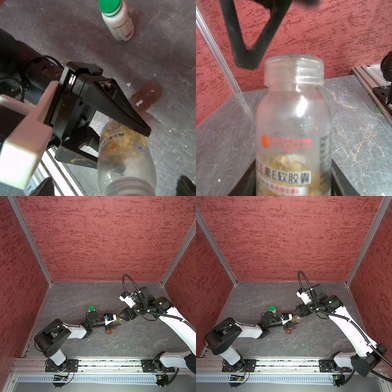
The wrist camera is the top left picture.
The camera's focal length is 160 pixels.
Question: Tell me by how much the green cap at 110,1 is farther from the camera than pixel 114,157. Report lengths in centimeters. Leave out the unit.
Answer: 14.3

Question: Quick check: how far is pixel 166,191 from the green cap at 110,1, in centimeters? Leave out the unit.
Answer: 34.5

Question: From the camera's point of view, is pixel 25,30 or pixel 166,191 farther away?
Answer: pixel 25,30

